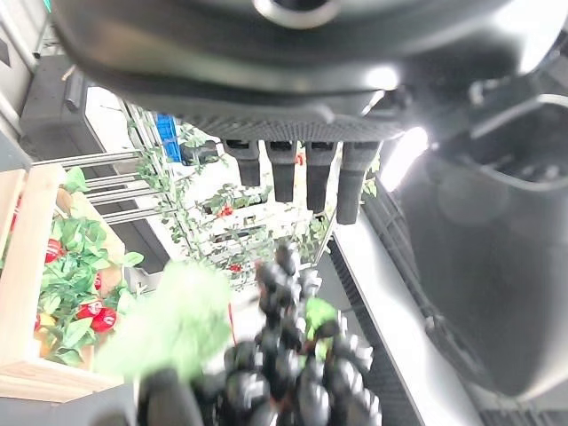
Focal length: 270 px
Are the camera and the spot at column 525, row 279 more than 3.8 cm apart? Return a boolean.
True
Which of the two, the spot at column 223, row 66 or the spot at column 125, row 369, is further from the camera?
The spot at column 125, row 369.
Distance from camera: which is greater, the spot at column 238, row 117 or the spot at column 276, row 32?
The spot at column 238, row 117.
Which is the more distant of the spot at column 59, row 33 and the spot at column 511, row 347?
The spot at column 511, row 347.
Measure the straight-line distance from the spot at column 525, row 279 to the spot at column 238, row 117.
7.6 cm.
